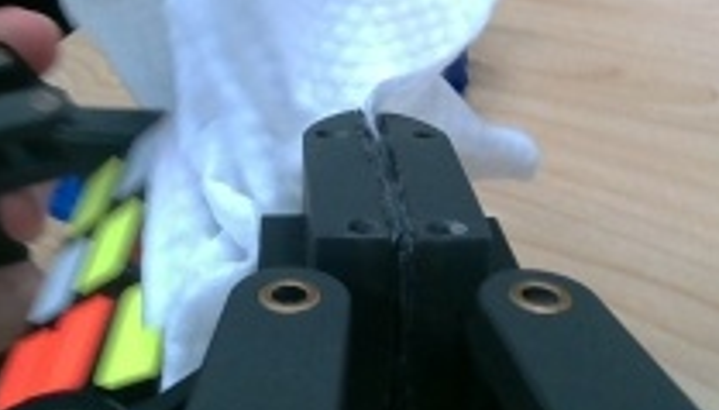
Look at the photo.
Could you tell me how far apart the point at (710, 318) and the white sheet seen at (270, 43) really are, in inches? 6.8 inches
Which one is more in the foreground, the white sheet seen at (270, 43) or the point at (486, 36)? the white sheet seen at (270, 43)
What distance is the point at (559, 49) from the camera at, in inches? 13.9 inches
